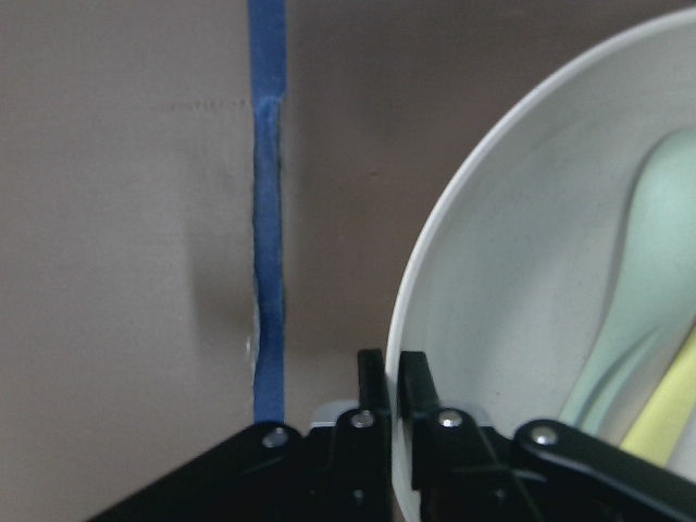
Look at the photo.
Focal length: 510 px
* **the plate located at (512, 282) distance from lens:** 17 centimetres
* **range the plate located at (512, 282) to the fork located at (670, 419):** 8 centimetres
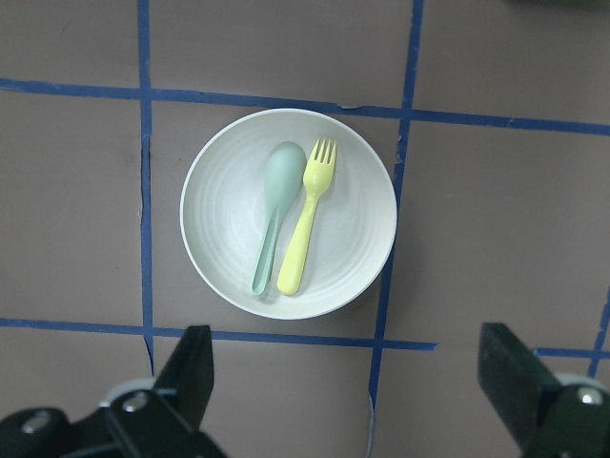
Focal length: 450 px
* **the grey-green spoon located at (273, 205) distance from lens:** 41 centimetres
* **range the pale yellow fork located at (306, 231) to the point at (223, 371):** 18 centimetres
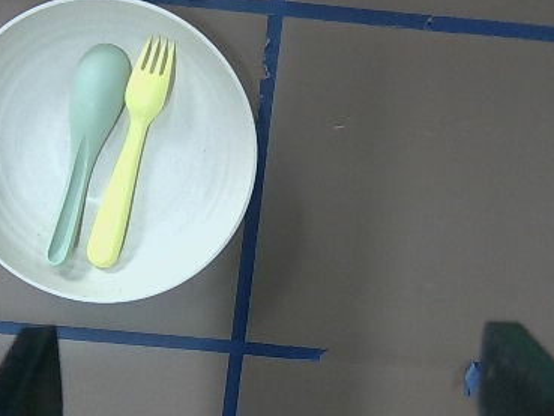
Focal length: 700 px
* **the plate located at (9, 146) distance from lens:** 44 centimetres
* **range the point at (230, 307) to the plate located at (9, 146):** 18 centimetres
